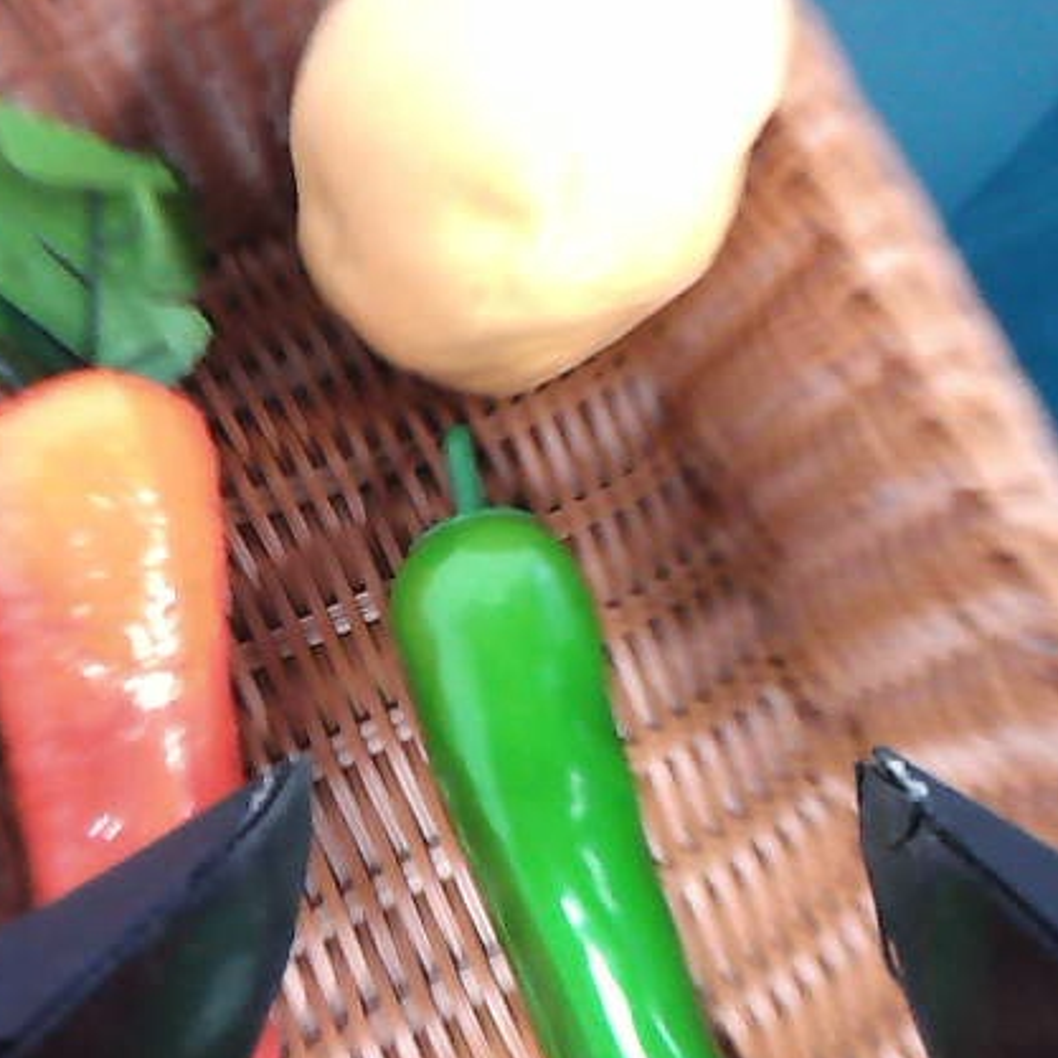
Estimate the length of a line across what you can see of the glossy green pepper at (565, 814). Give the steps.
Actual span ≈ 2.9 cm
Edge pixels: (462, 850), (635, 790)
Apparent span = √((635 − 462)² + (850 − 790)²) = 183 px
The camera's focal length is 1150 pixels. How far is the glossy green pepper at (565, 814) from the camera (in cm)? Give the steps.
Distance from the camera = focal length × actual span ÷ apparent span = 1150 × 2.9 ÷ 183 = 18.2 cm
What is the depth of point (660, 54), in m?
0.15
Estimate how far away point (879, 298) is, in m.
0.18
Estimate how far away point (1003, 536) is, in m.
0.17
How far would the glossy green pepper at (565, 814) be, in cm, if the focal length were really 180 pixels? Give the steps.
Distance from the camera = focal length × actual span ÷ apparent span = 180 × 2.9 ÷ 183 = 2.9 cm
